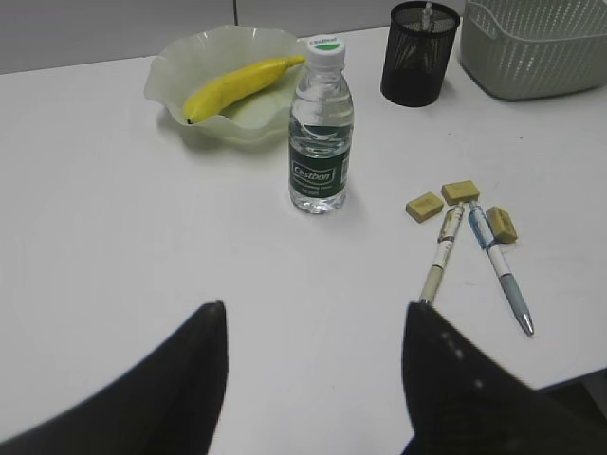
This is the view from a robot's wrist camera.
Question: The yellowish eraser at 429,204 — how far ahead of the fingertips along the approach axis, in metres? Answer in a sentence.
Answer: The along-axis distance from the fingertips to the yellowish eraser at 429,204 works out to 0.340 metres.

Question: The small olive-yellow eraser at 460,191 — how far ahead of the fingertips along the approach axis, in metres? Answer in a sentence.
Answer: The along-axis distance from the fingertips to the small olive-yellow eraser at 460,191 works out to 0.355 metres.

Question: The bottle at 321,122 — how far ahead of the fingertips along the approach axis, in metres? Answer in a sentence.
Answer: The along-axis distance from the fingertips to the bottle at 321,122 works out to 0.294 metres.

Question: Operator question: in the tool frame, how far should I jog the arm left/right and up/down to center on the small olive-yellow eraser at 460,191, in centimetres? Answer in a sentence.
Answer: Aligning the claw with the small olive-yellow eraser at 460,191 in the tool frame takes 15.5 centimetres to the right and 7.8 centimetres down.

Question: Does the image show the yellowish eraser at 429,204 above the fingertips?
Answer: Yes.

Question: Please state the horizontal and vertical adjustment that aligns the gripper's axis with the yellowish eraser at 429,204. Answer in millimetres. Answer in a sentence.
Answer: The sideways and vertical offset from the gripper's axis to the yellowish eraser at 429,204 is 121 millimetres to the right and 86 millimetres down.

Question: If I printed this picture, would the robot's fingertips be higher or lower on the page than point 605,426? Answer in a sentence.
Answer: The robot's fingertips are higher in the picture.

